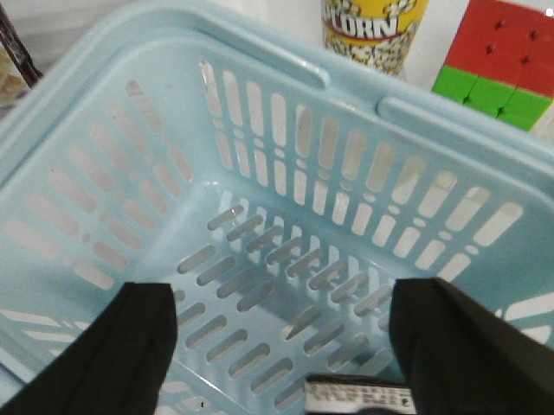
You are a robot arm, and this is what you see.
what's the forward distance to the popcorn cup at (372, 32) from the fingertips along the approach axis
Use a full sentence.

The axial distance from the jaws to the popcorn cup at (372, 32) is 30.6 cm.

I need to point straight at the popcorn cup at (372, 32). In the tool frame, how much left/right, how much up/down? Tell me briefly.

Move 8.1 cm to the right and 7.5 cm up.

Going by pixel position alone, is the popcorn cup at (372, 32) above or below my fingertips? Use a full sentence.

The popcorn cup at (372, 32) appears above the fingertips in the 2D image.

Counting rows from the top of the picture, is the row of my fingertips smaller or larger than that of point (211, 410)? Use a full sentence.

The row number is smaller for the fingertips.

